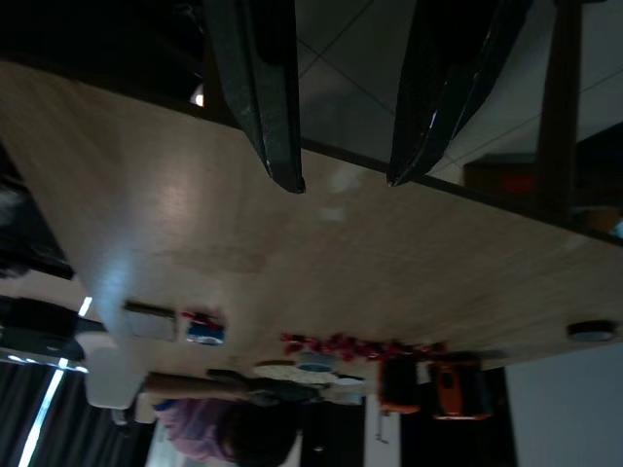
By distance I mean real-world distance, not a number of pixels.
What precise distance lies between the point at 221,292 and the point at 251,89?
41.8 centimetres

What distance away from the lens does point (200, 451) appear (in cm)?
123.0

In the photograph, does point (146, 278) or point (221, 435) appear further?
point (221, 435)

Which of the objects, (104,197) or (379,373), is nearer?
(104,197)

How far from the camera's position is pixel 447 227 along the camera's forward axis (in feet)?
0.969

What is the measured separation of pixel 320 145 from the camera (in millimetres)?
237

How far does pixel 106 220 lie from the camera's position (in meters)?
0.331

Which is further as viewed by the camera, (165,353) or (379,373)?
(165,353)

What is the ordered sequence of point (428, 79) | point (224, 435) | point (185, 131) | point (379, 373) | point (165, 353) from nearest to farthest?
point (428, 79)
point (185, 131)
point (379, 373)
point (165, 353)
point (224, 435)

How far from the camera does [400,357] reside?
654 mm

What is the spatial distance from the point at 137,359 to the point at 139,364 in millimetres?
70

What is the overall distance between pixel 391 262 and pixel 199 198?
17.4 centimetres

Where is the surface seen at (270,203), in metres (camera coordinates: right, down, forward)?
(-0.032, -0.026, 0.286)

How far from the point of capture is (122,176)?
0.885 ft

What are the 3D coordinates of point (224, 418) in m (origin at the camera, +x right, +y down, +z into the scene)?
(-0.278, 0.552, 1.222)

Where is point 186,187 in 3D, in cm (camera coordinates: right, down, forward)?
(-8.9, -3.7, 27.4)

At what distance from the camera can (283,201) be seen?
282 millimetres

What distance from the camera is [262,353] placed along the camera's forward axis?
2.477 feet

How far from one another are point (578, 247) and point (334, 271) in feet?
0.666

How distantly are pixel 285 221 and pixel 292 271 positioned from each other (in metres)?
0.099

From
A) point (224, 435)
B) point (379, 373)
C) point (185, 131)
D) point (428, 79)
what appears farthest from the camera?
point (224, 435)

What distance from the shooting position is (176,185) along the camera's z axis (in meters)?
0.274

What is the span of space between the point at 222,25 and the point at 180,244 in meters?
0.317
